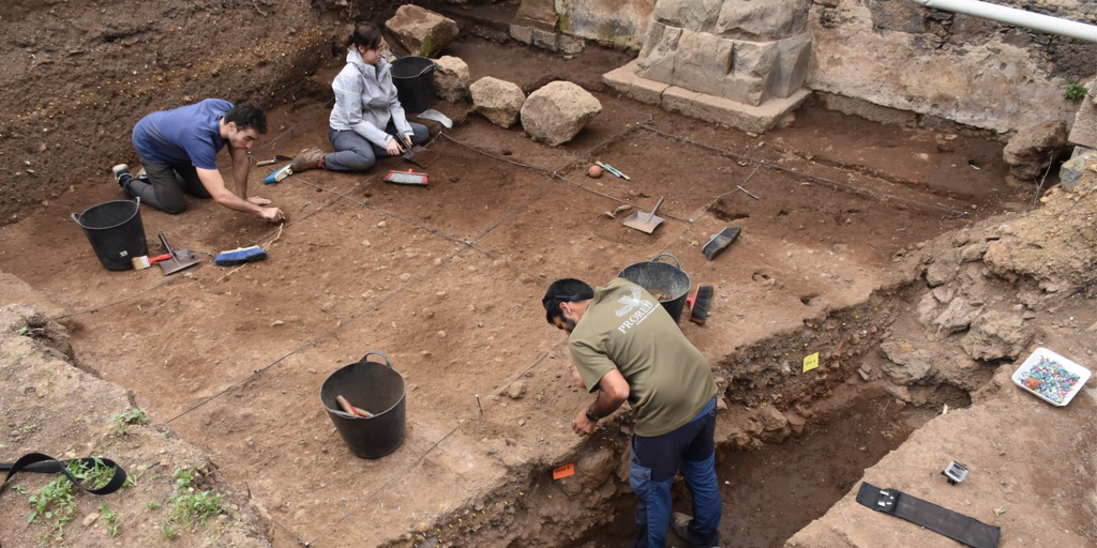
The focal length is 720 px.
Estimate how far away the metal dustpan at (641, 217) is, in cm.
573.8
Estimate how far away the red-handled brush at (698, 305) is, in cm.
476.6
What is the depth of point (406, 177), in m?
6.41
